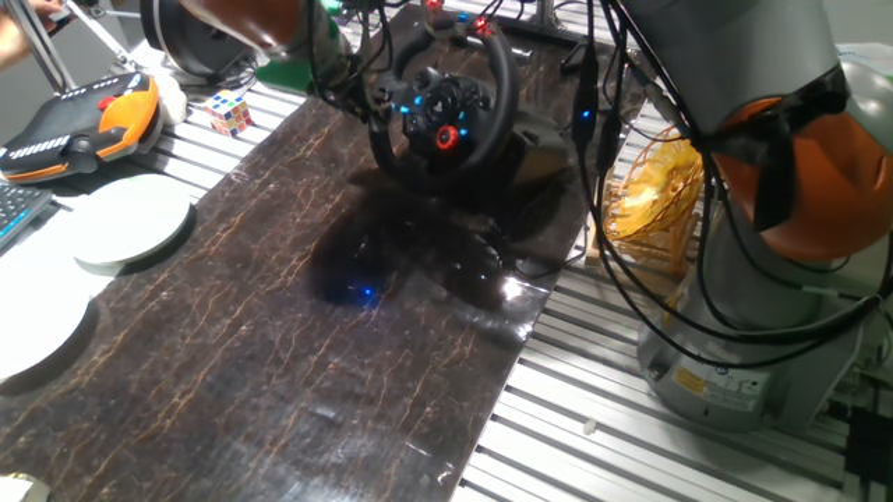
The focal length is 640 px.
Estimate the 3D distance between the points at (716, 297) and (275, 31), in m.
0.550
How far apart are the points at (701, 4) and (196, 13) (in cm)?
49.0
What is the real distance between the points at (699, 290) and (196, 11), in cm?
60.3
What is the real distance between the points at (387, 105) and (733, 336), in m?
0.542
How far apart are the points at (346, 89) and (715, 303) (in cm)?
53.6
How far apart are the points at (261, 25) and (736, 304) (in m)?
0.574
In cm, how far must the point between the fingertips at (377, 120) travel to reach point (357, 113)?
3.7
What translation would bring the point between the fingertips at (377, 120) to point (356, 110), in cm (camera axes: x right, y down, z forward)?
-3.0, -1.0, -2.8
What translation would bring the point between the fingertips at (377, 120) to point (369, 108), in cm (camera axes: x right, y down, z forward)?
-0.5, -0.4, -7.1
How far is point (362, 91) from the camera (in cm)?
89.5
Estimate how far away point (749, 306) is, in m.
0.652
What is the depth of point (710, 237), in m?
0.692
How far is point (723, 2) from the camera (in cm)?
45.0
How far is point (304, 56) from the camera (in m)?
0.766
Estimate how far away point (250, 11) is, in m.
0.653
